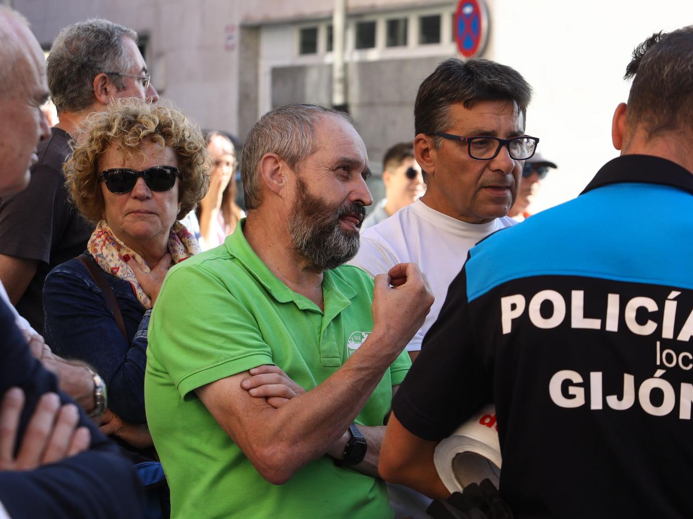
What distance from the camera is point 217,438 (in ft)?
9.45

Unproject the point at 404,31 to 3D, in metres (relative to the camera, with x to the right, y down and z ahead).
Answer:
(0.83, -3.27, 16.40)

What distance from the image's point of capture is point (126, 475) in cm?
173

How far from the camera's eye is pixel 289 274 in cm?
313

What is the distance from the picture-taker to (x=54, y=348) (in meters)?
3.40

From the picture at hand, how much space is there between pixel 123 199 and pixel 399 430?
156 centimetres

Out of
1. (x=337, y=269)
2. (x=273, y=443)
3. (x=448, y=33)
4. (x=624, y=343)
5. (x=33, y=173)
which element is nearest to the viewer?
(x=624, y=343)

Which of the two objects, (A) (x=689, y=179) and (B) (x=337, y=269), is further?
(B) (x=337, y=269)

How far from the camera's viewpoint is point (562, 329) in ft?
7.40

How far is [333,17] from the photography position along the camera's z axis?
675 inches

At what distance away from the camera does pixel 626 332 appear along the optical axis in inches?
87.4

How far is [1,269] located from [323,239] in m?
1.27

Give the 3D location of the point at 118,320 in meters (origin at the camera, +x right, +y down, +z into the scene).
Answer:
(-0.69, 0.19, 3.45)

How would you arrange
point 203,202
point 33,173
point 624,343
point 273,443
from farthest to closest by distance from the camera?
1. point 203,202
2. point 33,173
3. point 273,443
4. point 624,343

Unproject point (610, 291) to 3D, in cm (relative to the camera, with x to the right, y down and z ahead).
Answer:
(52, 6, 224)

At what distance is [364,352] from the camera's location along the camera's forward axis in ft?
9.19

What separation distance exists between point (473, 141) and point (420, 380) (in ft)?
5.18

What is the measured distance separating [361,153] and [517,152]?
84 centimetres

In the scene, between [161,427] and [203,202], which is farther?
[203,202]

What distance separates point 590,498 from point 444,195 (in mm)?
1775

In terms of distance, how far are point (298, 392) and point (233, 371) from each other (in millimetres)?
172

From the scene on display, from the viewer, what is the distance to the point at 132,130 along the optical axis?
374 centimetres

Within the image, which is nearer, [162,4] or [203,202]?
[203,202]
